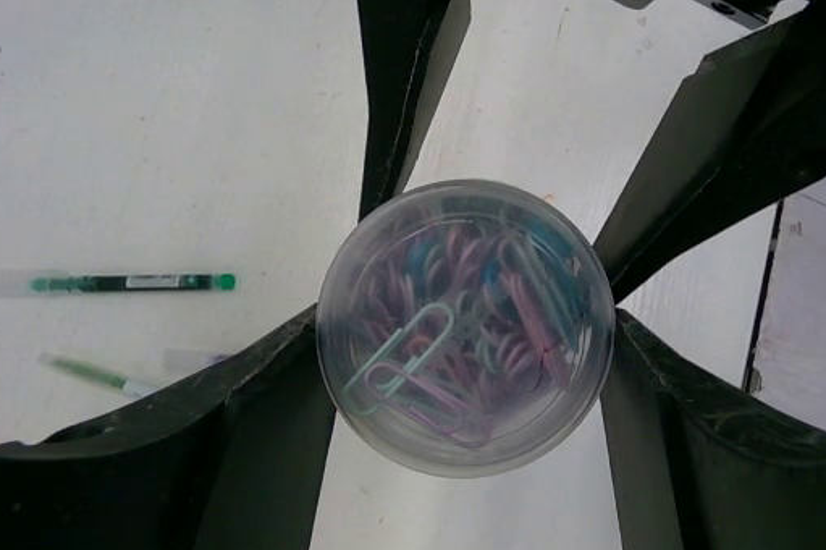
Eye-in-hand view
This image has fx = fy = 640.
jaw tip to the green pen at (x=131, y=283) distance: 29.4 centimeters
